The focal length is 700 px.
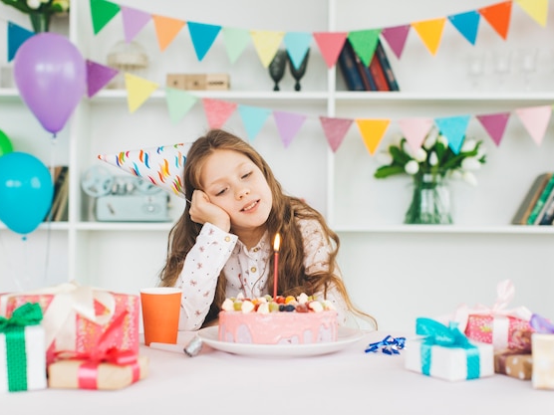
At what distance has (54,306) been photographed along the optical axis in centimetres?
84

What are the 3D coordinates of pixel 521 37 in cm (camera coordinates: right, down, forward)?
(105, -73, 300)

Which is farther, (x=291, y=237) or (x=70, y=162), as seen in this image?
(x=70, y=162)

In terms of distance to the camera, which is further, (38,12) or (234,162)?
(38,12)

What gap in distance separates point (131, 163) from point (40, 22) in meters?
1.71

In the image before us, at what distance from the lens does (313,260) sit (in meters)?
1.64

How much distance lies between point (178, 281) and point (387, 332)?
1.57 feet

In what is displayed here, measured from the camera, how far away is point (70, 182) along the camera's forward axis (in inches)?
110

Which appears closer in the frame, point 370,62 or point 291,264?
point 291,264

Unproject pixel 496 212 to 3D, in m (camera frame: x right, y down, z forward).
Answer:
(0.95, 0.02, 3.01)

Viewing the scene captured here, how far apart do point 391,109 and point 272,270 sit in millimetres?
1585

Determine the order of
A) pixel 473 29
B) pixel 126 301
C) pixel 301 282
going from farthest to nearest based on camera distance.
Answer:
1. pixel 473 29
2. pixel 301 282
3. pixel 126 301

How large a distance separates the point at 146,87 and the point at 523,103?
5.07 feet

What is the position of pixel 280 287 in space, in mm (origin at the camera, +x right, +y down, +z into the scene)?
(8, 182, 1594)

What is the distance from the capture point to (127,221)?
286 centimetres

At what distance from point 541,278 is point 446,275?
0.40m

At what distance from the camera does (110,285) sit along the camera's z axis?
10.1 ft

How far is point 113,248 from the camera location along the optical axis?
122 inches

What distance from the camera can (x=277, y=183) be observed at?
5.86 feet

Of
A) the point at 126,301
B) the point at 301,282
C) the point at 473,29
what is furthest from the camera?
the point at 473,29

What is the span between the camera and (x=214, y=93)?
9.21 feet

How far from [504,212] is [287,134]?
1007 mm

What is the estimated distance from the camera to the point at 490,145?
9.89 feet
